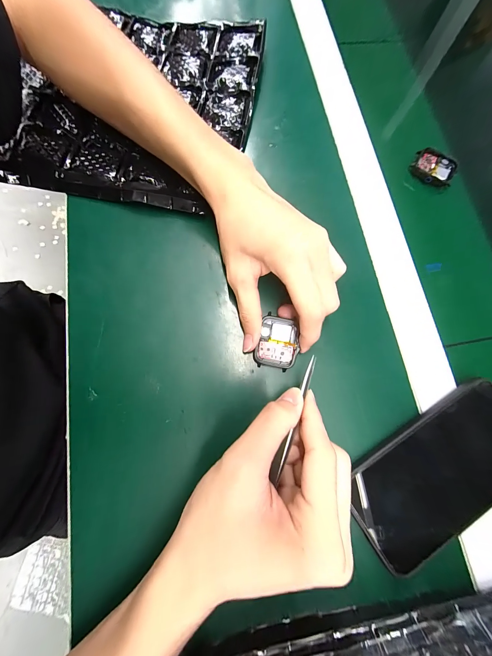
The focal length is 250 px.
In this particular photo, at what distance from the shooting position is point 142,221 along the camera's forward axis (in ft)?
0.826

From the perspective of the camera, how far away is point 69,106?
27.5 centimetres

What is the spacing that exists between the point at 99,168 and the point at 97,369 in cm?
20.7

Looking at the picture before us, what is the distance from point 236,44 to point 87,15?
0.166 meters

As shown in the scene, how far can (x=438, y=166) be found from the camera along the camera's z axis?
0.279m

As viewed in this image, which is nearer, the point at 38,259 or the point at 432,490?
the point at 432,490

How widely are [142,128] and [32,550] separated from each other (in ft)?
3.835

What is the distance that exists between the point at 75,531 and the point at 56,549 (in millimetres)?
913

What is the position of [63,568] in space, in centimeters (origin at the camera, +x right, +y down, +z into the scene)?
(-55.3, 73.0, 75.2)

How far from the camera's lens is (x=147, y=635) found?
13.3 cm

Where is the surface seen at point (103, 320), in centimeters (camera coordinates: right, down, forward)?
(-12.9, -0.7, 22.4)

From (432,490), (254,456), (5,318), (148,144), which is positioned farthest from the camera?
(5,318)

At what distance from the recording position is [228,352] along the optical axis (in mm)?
225

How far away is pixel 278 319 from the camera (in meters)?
0.220

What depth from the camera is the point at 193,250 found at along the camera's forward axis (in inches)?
9.45

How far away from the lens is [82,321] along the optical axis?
22.3cm

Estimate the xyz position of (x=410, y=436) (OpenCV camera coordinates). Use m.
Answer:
(0.133, 0.088, 0.201)

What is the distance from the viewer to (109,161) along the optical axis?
260 millimetres

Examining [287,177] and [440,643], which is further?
[287,177]

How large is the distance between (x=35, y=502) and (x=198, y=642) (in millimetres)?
296

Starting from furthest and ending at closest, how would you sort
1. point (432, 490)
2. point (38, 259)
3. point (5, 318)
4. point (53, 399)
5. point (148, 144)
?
point (38, 259) > point (53, 399) > point (5, 318) > point (148, 144) > point (432, 490)

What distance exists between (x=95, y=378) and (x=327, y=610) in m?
0.254

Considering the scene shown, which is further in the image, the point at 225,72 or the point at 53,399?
the point at 53,399
